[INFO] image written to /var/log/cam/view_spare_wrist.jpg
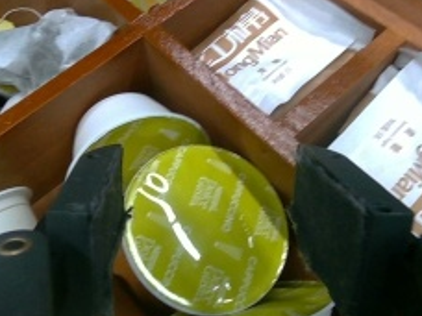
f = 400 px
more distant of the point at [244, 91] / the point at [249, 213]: the point at [244, 91]
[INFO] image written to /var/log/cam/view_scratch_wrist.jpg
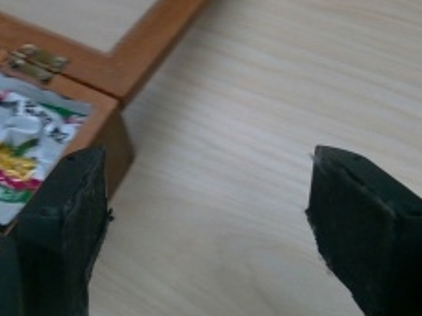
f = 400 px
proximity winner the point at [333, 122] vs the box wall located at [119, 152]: the box wall located at [119, 152]
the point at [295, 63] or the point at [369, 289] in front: the point at [369, 289]
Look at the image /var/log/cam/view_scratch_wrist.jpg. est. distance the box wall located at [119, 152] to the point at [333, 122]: 11.0cm
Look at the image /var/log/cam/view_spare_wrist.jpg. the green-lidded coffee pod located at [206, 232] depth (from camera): 11.9cm
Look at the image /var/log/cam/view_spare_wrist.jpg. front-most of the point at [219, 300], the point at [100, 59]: the point at [219, 300]
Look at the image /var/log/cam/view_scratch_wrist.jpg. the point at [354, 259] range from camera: 8.0cm
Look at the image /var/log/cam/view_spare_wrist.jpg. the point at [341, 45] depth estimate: 15.3cm
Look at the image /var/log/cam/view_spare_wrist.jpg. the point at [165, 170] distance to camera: 12.5cm
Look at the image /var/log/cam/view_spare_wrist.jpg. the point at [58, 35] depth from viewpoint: 14.8cm
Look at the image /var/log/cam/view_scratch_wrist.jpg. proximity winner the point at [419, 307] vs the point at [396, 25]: the point at [419, 307]
